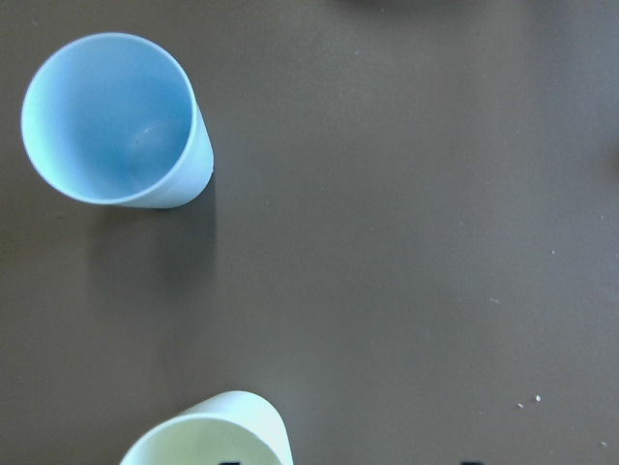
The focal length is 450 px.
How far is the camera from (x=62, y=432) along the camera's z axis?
25.8 centimetres

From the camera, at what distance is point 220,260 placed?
0.883 feet

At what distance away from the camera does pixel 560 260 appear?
268mm

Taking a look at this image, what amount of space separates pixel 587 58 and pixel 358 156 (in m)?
0.16

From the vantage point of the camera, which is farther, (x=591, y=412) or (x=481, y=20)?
(x=481, y=20)

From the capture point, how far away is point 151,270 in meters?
0.27

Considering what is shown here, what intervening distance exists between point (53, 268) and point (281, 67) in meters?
0.19

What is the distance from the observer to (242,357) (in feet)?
0.86

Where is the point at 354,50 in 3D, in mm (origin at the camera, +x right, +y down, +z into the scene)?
(28, -114, 283)

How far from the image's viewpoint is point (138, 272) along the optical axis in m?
0.27

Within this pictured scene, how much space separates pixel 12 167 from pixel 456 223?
0.903 feet

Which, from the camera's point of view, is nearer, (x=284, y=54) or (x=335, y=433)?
(x=335, y=433)

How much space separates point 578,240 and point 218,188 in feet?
0.72

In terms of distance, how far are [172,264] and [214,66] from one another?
0.417ft

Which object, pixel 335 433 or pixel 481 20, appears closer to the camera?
pixel 335 433

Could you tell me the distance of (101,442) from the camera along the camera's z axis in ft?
0.84

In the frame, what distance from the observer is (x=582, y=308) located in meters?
0.27

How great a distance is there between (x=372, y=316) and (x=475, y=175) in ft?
0.35

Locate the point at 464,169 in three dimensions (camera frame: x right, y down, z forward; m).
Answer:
(0.095, -0.038, 0.275)

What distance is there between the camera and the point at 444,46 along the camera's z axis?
283 mm

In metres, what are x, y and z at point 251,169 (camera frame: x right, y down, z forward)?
(-0.036, -0.038, 0.275)
